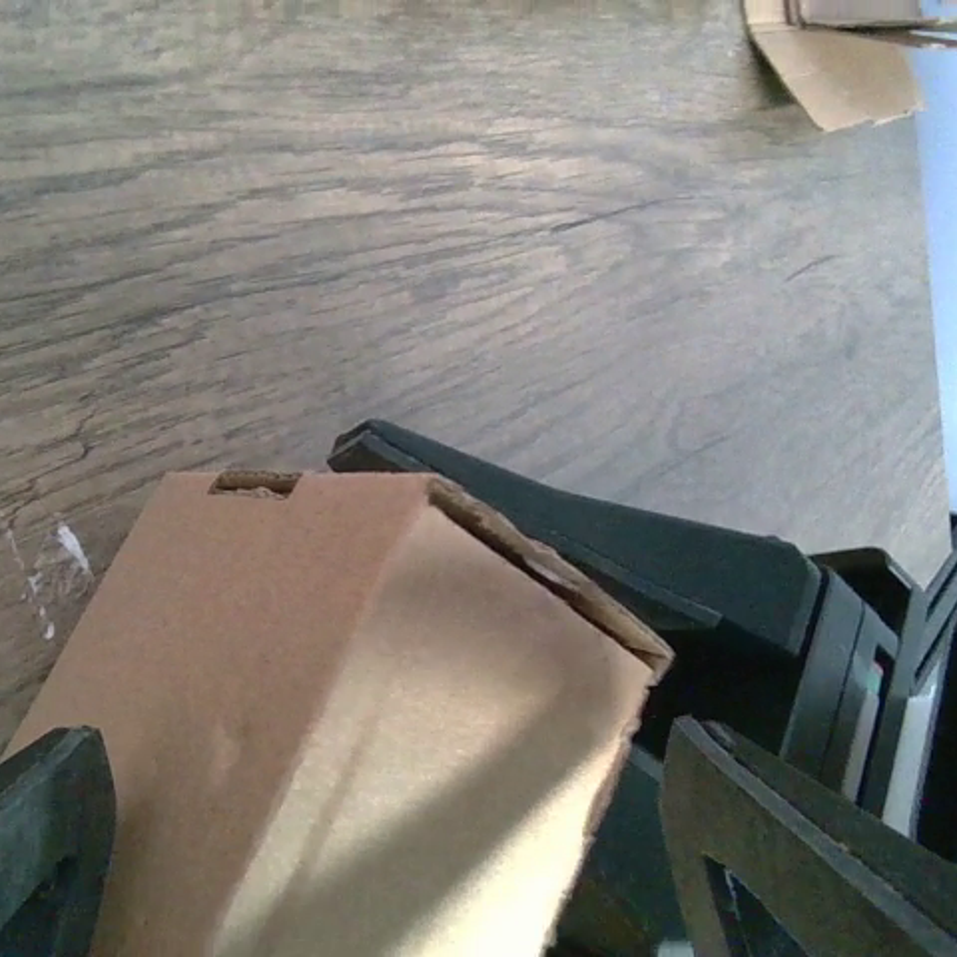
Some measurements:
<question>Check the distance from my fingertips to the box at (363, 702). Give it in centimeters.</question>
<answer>1.2 cm</answer>
